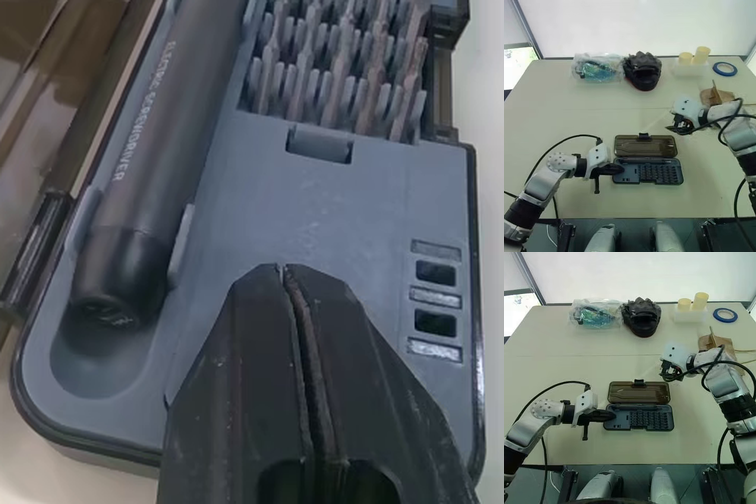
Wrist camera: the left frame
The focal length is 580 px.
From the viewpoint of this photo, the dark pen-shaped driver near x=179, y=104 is 11 centimeters away.
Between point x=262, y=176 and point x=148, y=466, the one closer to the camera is point x=148, y=466.
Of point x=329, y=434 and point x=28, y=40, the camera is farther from point x=28, y=40.
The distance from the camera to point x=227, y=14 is 13 centimeters.
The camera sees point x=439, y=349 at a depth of 10 centimeters.
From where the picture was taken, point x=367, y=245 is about 11 centimeters away.
